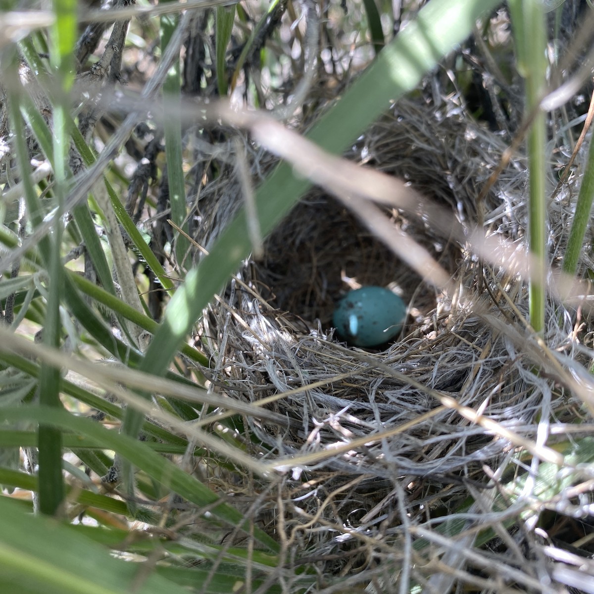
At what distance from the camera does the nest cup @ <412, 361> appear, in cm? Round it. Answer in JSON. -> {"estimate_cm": 19}
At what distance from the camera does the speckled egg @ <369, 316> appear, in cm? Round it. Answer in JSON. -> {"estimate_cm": 24}
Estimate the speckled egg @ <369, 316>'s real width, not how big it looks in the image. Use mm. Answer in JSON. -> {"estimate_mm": 18}
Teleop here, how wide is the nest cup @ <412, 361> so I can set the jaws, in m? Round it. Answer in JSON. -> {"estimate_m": 0.12}
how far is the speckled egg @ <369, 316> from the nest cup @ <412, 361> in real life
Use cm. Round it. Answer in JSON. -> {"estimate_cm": 5}
